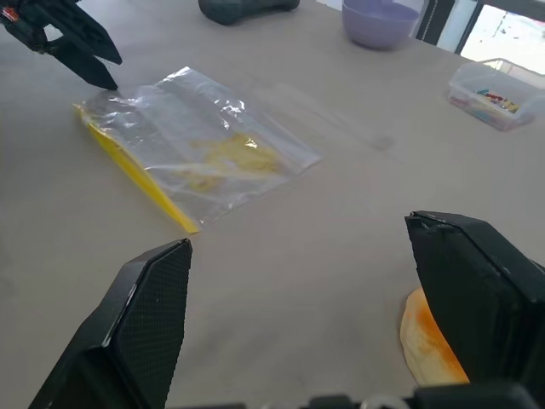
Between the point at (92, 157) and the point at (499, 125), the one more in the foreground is the point at (92, 157).
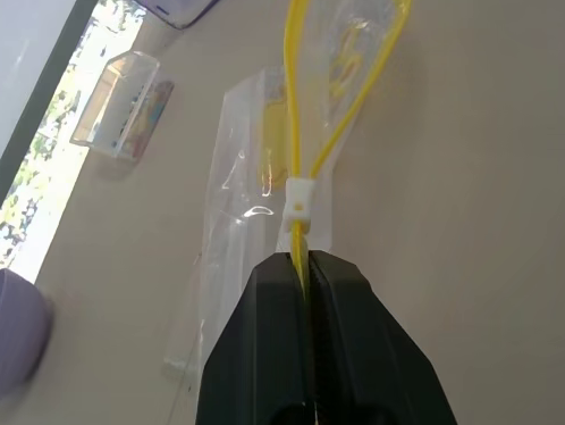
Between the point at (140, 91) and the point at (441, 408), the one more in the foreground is the point at (441, 408).
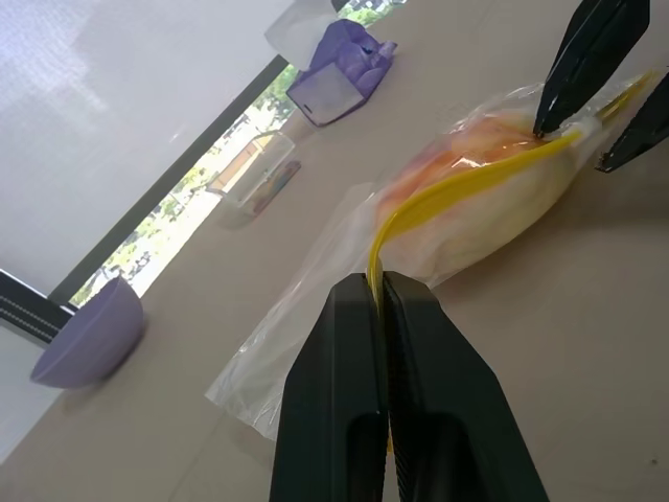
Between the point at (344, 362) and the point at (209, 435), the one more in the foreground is the point at (344, 362).
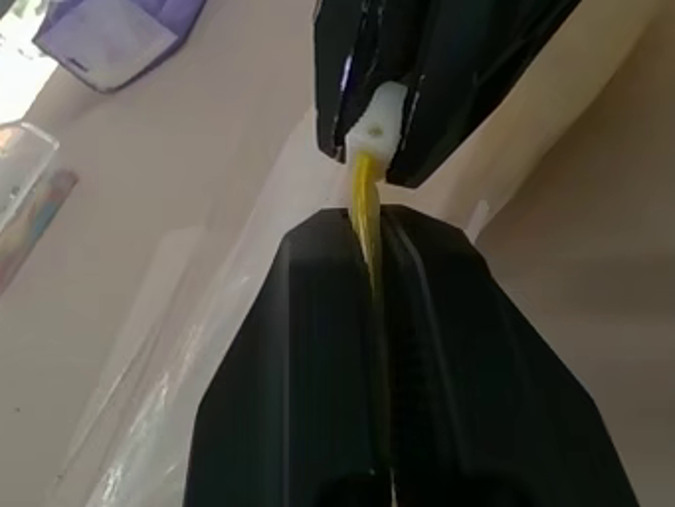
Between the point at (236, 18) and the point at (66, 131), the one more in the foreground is the point at (236, 18).
